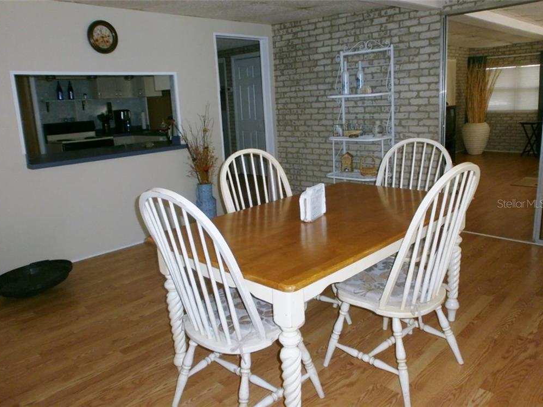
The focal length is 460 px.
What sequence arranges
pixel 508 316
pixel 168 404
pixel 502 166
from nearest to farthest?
pixel 168 404 < pixel 508 316 < pixel 502 166

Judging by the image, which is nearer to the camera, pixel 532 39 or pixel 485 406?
pixel 485 406

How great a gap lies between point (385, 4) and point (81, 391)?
3462 mm

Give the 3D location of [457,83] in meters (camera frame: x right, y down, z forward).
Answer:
(2.04, -1.31, 5.04)

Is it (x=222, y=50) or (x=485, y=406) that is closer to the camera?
(x=485, y=406)

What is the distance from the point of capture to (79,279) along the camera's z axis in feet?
11.5

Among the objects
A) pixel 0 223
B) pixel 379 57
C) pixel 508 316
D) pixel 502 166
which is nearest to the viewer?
pixel 508 316

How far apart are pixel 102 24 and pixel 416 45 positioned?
9.01 ft

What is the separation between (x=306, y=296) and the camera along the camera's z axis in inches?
62.5

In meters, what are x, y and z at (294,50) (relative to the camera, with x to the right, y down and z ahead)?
(0.26, -1.72, 5.16)

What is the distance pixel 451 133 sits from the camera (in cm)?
515

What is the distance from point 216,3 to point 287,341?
3.23 m

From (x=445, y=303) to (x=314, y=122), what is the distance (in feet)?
9.98

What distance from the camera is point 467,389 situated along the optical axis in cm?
204

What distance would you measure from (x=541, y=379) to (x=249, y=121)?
5509mm

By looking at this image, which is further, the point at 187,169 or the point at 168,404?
the point at 187,169

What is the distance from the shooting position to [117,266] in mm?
3750

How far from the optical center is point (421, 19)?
13.4 ft

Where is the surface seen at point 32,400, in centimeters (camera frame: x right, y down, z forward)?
(-110, 91, 211)

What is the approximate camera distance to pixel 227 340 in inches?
66.3

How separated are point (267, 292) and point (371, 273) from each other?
0.83 metres

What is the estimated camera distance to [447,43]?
4.09 meters

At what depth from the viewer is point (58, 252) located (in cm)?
380
